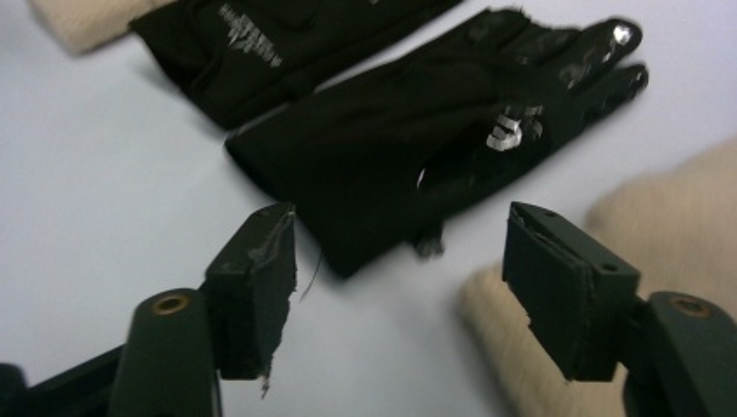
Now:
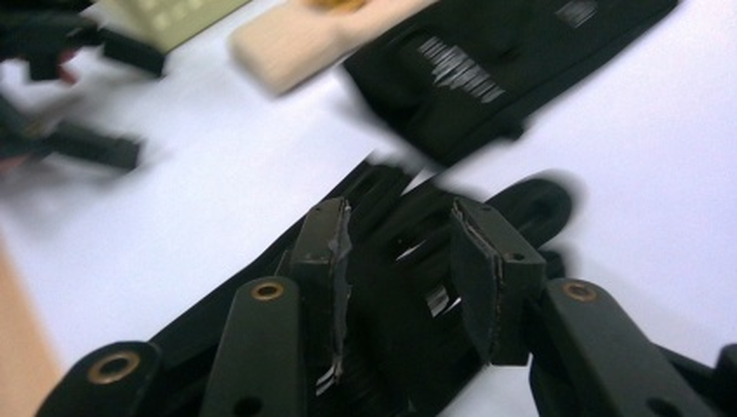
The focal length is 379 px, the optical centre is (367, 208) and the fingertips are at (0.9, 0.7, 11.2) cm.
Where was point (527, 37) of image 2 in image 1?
[324, 9]
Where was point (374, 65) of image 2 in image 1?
[170, 23]
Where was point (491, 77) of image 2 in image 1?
[275, 45]
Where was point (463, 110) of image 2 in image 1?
[250, 73]
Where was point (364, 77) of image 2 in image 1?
[155, 36]
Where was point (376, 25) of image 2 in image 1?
out of view
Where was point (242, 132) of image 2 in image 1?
[29, 90]
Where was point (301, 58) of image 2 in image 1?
[102, 13]
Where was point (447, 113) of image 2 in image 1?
[234, 76]
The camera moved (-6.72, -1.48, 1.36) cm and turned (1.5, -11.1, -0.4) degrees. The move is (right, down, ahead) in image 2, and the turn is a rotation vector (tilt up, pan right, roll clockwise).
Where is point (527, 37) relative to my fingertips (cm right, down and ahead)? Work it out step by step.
In image 1: (324, 9)
Lens distortion: small
Corrected for the turn = (324, 9) rotated by (-1.5, 11.1, 0.4) degrees = (399, 22)
Parallax in x = 399 - 527 = -128 px
Pixels from centre = 399 - 367 = 32 px
Depth = (focal length * move right - pixels from centre * move ahead) / parallax = (379 * (-6.72) - 32 * 1.36) / (-128) = (-2546.88 - 43.52) / (-128) = -2590.4 / (-128) = 20.2 cm
Right of the camera = (x - centre x) * depth / focal length = (527 - 367) * 20.2 / 379 = 8.5 cm
Down from the camera = (y - centre y) * depth / focal length = (37 - 208) * 20.2 / 379 = -9.1 cm
From the fingertips = (right, down, depth) - fingertips = (8.5, -9.1, 20.2) - (0.9, 0.7, 11.2) = (7.6, -9.8, 9.0) cm
Is that point where the fingertips would close? no
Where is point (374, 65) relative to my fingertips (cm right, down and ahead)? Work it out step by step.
In image 1: (170, 23)
Lens distortion: small
Corrected for the turn = (170, 23) rotated by (-1.5, 11.1, 0.4) degrees = (259, 47)
Parallax in x = 259 - 374 = -115 px
Pixels from centre = 259 - 367 = -108 px
Depth = (focal length * move right - pixels from centre * move ahead) / parallax = (379 * (-6.72) - (-108) * 1.36) / (-115) = (-2546.88 - (-146.88)) / (-115) = -2400 / (-115) = 20.9 cm
Right of the camera = (x - centre x) * depth / focal length = (374 - 367) * 20.9 / 379 = 0.4 cm
Down from the camera = (y - centre y) * depth / focal length = (65 - 208) * 20.9 / 379 = -7.9 cm
From the fingertips = (right, down, depth) - fingertips = (0.4, -7.9, 20.9) - (0.9, 0.7, 11.2) = (-0.5, -8.6, 9.7) cm
Is that point where the fingertips would close? no
